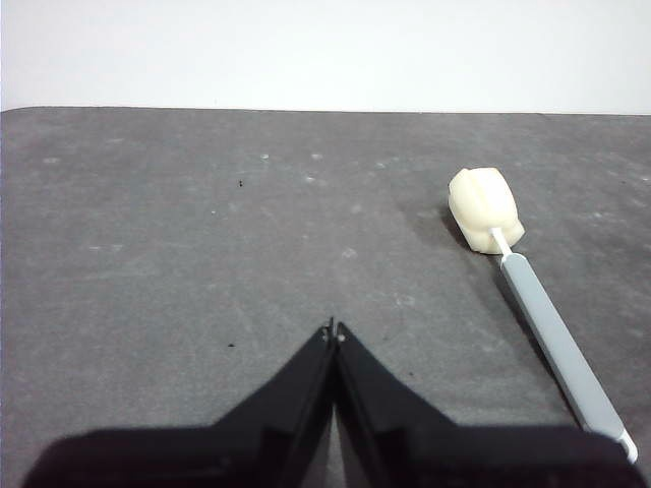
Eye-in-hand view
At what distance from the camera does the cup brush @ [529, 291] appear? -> 32.5 cm
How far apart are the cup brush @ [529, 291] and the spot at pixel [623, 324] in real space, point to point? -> 7.4 cm
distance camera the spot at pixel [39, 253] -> 36.3 cm
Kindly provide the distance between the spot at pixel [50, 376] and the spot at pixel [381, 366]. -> 23.7 cm
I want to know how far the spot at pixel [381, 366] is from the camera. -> 10.3 cm
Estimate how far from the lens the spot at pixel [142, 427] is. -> 23.7 cm
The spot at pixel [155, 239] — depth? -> 39.1 cm
